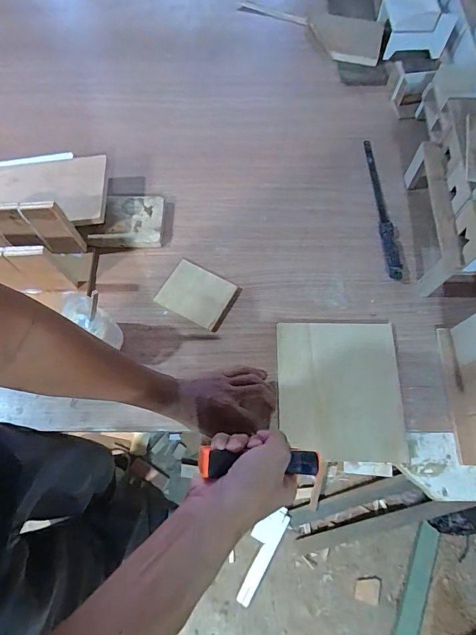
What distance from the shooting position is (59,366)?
341mm

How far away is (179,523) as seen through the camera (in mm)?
285

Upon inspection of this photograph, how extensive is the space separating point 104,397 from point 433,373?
462 mm

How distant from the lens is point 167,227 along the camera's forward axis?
650 mm

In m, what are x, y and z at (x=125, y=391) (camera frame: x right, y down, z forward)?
(-0.129, 0.084, 0.429)

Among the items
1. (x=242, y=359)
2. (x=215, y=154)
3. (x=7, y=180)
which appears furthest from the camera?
(x=215, y=154)

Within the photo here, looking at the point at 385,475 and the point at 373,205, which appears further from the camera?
the point at 385,475

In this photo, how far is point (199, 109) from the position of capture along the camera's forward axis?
0.768 m

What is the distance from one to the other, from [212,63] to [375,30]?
350 mm

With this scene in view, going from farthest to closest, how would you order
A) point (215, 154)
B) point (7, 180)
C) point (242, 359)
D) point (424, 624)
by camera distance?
point (424, 624)
point (215, 154)
point (7, 180)
point (242, 359)

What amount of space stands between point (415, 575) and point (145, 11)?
5.376ft

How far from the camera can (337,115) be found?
2.460 ft

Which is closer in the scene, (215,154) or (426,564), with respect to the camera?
(215,154)

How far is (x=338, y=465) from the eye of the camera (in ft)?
3.819

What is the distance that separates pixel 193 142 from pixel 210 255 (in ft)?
0.845

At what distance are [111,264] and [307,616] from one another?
3.621ft

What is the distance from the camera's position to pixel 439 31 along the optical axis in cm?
73.9

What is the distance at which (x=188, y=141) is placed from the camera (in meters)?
0.738

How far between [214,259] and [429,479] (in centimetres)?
45.7

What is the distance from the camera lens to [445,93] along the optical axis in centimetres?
68.9

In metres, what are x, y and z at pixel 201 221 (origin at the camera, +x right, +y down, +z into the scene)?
(-0.065, -0.169, 0.663)

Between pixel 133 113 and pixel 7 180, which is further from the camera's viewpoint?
pixel 133 113

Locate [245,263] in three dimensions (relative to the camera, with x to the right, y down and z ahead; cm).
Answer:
(1.2, -9.2, 63.7)
